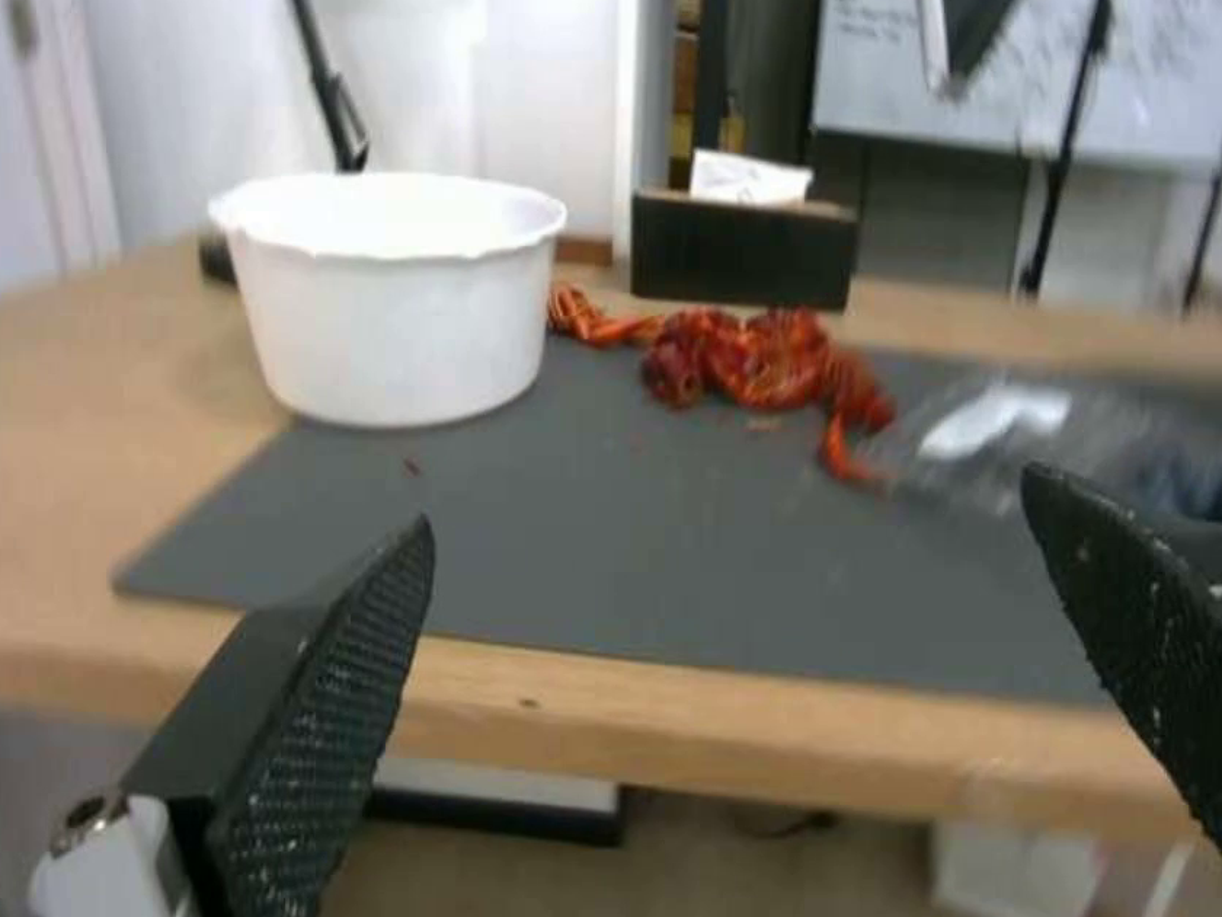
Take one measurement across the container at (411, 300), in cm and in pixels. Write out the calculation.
Real size ≈ 18.1 cm
Opposite edges: (243, 300), (546, 300)
Size in pixels = 546 − 243 = 303 px
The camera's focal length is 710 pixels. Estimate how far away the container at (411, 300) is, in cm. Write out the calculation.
Distance = focal length × real size ÷ size in pixels = 710 × 18.1 ÷ 303 = 42.4 cm
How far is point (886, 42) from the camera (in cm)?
235.9
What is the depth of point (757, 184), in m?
0.74
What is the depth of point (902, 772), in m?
0.26
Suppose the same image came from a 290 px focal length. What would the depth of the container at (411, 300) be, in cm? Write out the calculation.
Distance = focal length × real size ÷ size in pixels = 290 × 18.1 ÷ 303 = 17.3 cm
